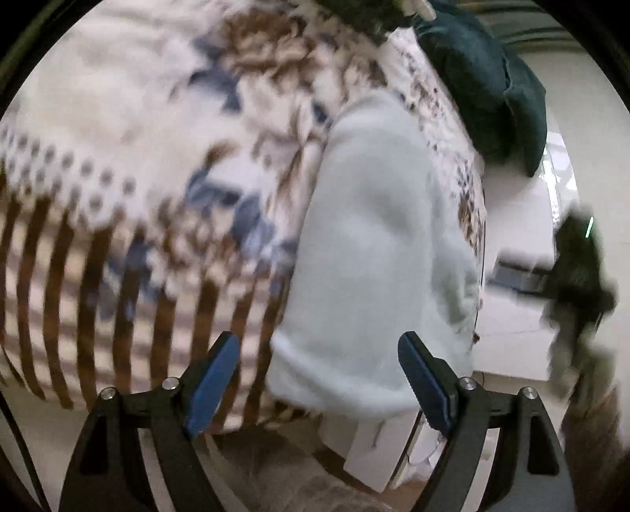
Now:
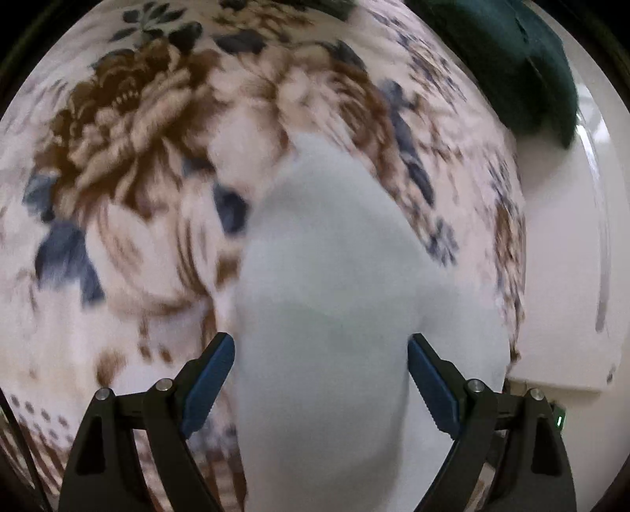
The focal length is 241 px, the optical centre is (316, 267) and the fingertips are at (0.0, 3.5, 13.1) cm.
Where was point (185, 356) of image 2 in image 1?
[279, 168]
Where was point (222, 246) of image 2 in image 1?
[312, 126]
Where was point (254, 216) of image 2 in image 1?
[328, 121]
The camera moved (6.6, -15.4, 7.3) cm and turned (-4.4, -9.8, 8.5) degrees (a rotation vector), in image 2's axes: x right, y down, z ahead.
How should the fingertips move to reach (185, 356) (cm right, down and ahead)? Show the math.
Match in image 1: (279, 168)
Lens distortion: too large to triangulate
Depth ≈ 12.4 cm
Right of the camera ≈ -8.0 cm
Down from the camera ≈ 5.4 cm
From the fingertips = (right, down, depth) − fingertips = (-8.0, 5.4, 12.4) − (0.0, 3.5, 13.1) = (-8.0, 1.9, -0.7) cm
Between the fingers? no
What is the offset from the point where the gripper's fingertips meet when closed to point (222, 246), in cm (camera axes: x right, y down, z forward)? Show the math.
Match in image 1: (312, 126)
Lens distortion: too large to triangulate
Depth ≈ 13.6 cm
Right of the camera ≈ -5.6 cm
Down from the camera ≈ -1.3 cm
From the fingertips = (right, down, depth) − fingertips = (-5.6, -1.3, 13.6) − (0.0, 3.5, 13.1) = (-5.6, -4.8, 0.5) cm
Between the fingers? no
